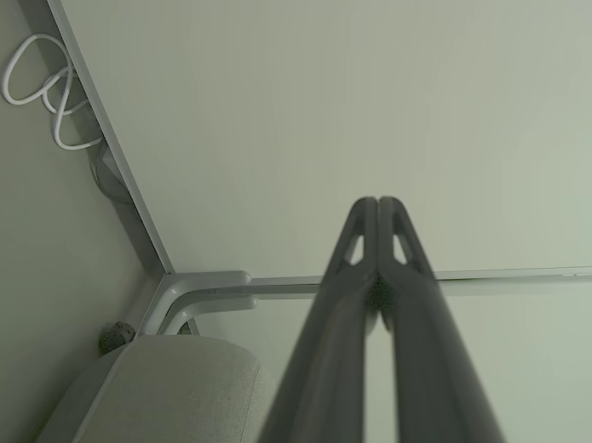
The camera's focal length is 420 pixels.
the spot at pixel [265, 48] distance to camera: 64.8 cm
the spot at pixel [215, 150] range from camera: 78.3 cm
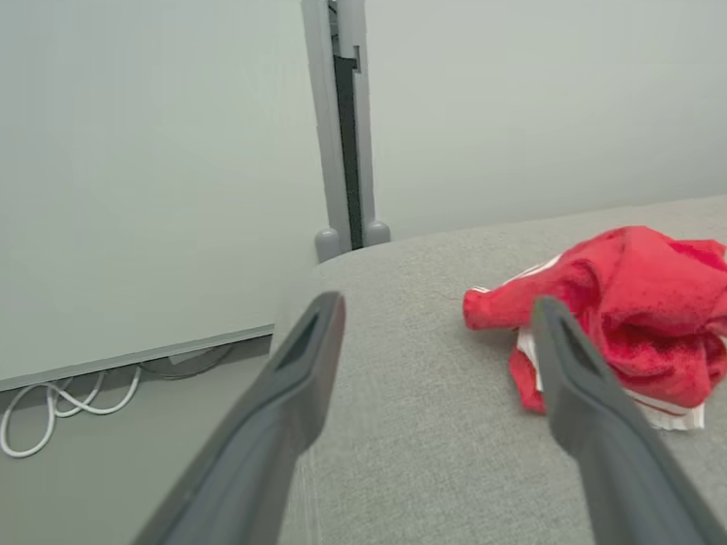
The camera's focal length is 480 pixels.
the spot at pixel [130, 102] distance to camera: 61.3 cm
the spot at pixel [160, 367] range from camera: 87.2 cm
